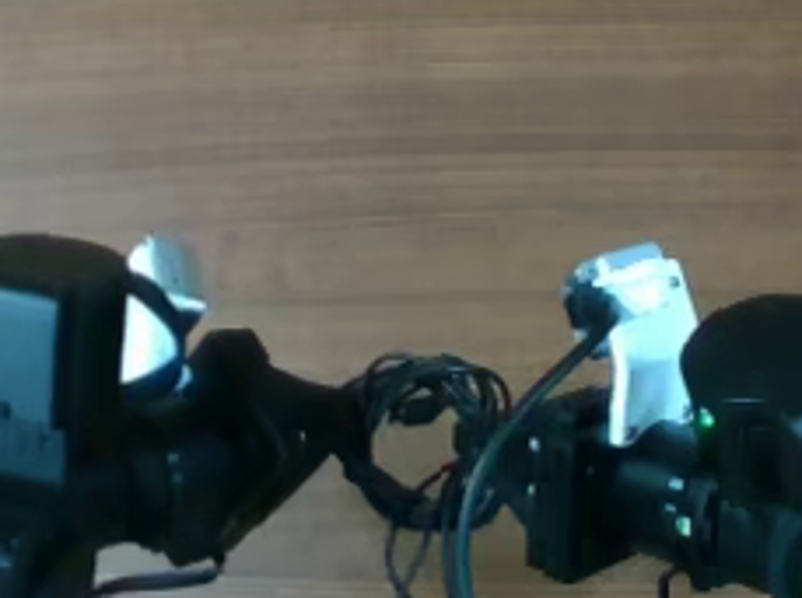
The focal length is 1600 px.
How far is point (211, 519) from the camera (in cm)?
69.4
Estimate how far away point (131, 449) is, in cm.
63.9
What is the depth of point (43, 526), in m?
0.554
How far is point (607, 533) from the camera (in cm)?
66.2
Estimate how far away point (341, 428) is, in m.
0.752
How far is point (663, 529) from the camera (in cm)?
63.6
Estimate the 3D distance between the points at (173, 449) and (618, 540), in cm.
18.6
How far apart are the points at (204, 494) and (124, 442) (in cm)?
4.7
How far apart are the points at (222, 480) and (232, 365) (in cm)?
4.9
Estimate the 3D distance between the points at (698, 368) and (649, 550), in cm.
11.3
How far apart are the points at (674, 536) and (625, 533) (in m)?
0.026
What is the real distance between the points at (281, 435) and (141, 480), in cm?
6.1
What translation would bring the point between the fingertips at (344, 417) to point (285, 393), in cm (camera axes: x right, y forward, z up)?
-2.5, -3.6, 1.0
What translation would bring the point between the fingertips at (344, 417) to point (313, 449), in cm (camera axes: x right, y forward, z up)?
-1.1, -5.0, -1.6
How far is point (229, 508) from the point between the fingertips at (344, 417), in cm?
10.3
